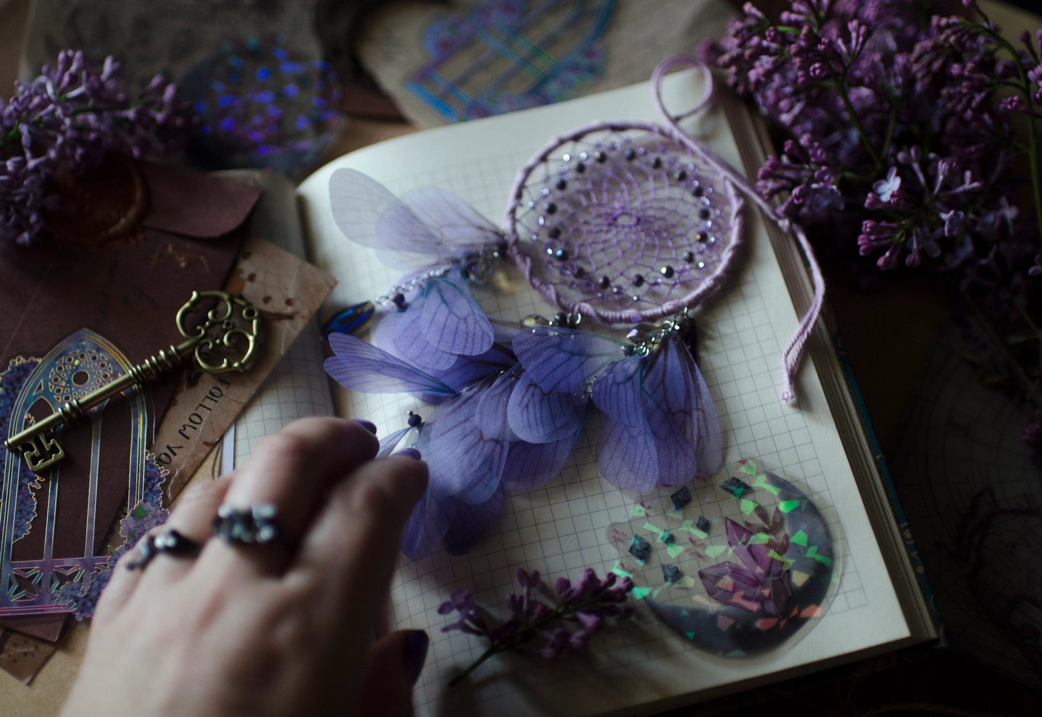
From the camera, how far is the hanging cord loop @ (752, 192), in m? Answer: 0.301
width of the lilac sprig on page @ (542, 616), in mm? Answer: 25
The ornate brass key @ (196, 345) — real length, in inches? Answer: 3.6
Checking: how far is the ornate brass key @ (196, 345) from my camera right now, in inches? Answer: 11.5
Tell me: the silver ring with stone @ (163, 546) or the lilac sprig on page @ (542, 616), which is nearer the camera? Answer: silver ring with stone
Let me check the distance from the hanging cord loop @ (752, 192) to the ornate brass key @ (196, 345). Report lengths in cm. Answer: 18.7
